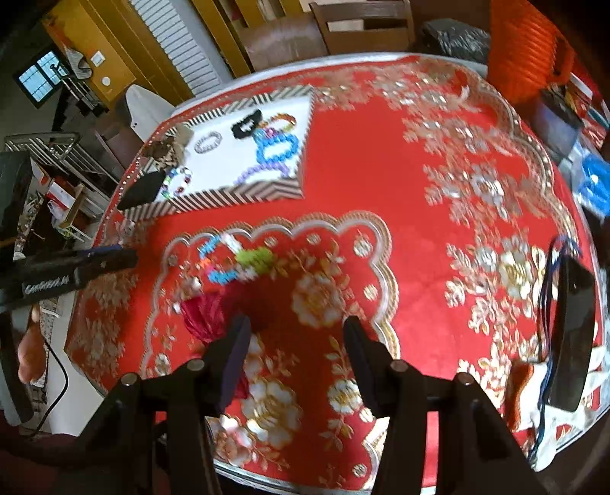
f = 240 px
How far from the camera would you say the surface at (x=436, y=315) is (cm)?
16.3 centimetres

When you look at this photo, can you tell me which of the two, the surface at (x=414, y=286) or the surface at (x=134, y=341), is positioned farther away from the camera that took it?
the surface at (x=134, y=341)

The surface at (x=384, y=139) closer than 20 centimetres to the lens?
nope

What's the distance from my viewpoint to the surface at (x=434, y=372) (cm)?
14.5 centimetres

Need depth of the surface at (x=385, y=194) from the camera. [cm]
22.3 centimetres

